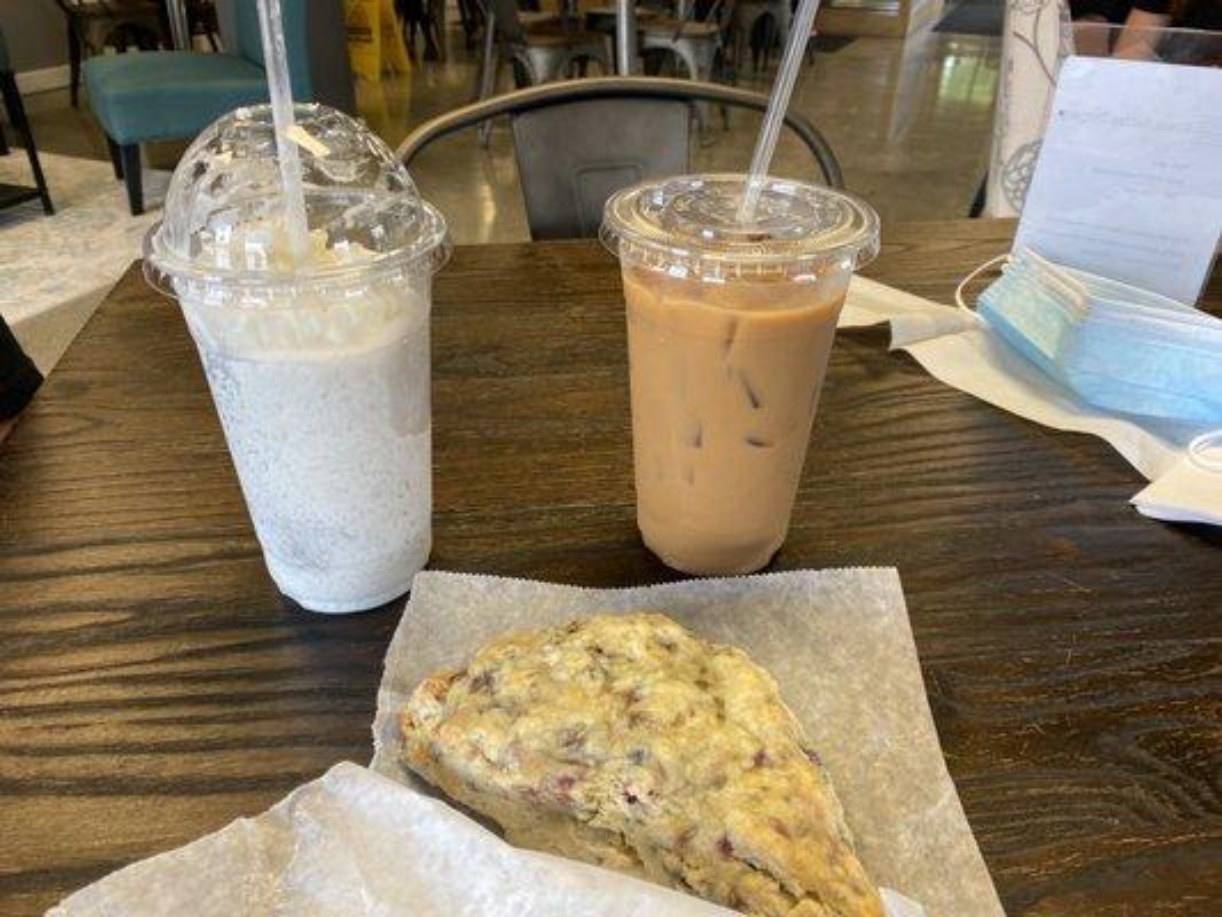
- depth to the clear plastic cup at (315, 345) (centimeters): 41
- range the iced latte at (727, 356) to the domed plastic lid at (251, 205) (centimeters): 17
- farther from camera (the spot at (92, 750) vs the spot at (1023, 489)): spot at (1023, 489)
